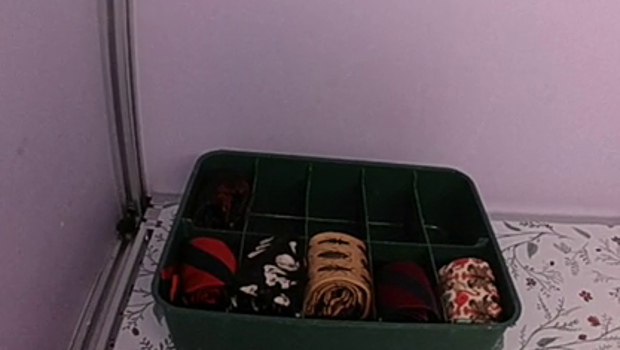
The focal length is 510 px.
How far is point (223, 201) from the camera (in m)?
0.485
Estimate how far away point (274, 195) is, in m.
0.567
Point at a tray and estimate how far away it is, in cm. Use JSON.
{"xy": [332, 343], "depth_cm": 38.9}
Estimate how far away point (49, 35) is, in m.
0.373
